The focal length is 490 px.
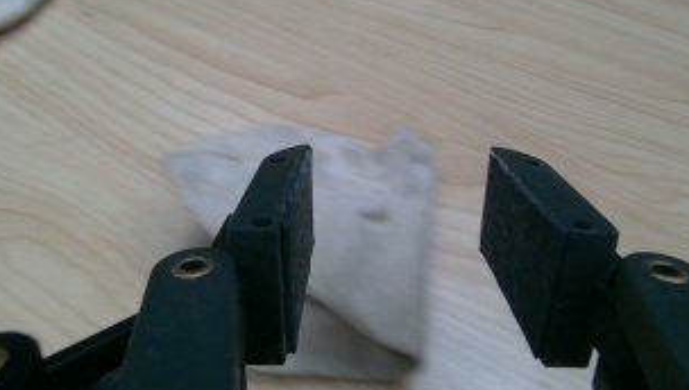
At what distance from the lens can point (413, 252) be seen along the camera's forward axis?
17.4 centimetres

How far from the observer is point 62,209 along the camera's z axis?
0.18m

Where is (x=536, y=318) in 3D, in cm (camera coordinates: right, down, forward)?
(3.1, 2.0, 8.0)

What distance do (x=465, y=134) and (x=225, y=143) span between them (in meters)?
0.10

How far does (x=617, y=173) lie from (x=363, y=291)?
12.2 cm

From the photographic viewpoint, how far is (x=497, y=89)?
23.0 centimetres

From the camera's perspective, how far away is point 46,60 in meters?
0.23

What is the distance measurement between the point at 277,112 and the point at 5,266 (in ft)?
0.37

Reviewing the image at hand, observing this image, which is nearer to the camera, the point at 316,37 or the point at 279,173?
the point at 279,173

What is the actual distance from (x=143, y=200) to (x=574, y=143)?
17.8 centimetres

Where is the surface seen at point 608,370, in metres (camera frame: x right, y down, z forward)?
(0.037, 0.024, 0.068)

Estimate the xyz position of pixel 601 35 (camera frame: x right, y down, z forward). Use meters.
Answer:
(0.143, -0.089, 0.264)

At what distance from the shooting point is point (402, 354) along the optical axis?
15.3 cm

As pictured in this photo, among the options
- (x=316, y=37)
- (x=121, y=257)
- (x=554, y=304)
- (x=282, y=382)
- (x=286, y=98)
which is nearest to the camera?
(x=554, y=304)

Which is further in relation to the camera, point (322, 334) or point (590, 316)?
point (322, 334)

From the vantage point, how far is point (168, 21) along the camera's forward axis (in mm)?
248

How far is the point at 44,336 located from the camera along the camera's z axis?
5.96 inches

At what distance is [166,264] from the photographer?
0.234ft

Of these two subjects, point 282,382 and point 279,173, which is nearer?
point 279,173

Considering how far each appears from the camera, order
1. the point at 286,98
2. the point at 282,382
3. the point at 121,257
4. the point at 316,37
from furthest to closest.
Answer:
1. the point at 316,37
2. the point at 286,98
3. the point at 121,257
4. the point at 282,382

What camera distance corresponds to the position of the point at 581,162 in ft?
0.67

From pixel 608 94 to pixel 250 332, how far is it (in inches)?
8.76

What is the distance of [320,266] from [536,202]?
3.96 inches
